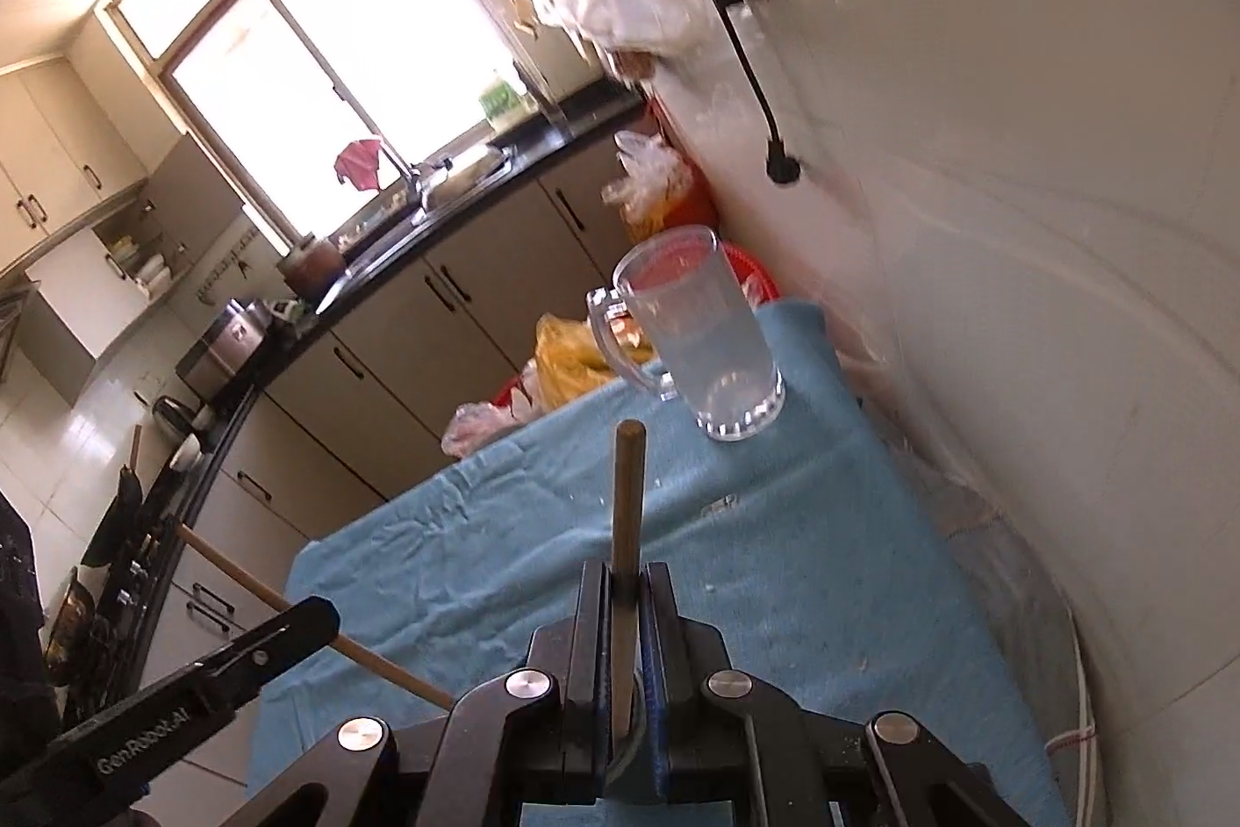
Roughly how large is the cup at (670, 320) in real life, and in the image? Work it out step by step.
True size ≈ 16.9 cm
Edge pixels: (635, 247), (729, 440)
Apparent size = √((729 - 635)² + (440 - 247)²) = 215 px
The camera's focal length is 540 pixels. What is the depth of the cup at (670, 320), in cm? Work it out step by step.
Distance = focal length · true size / apparent size = 540 · 16.9 / 215 = 42.4 cm
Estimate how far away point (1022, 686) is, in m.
0.290
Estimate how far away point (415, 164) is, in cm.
166.3
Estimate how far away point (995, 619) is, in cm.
33.4
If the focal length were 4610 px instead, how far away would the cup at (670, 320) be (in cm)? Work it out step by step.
Distance = focal length · true size / apparent size = 4610 · 16.9 / 215 = 362.4 cm
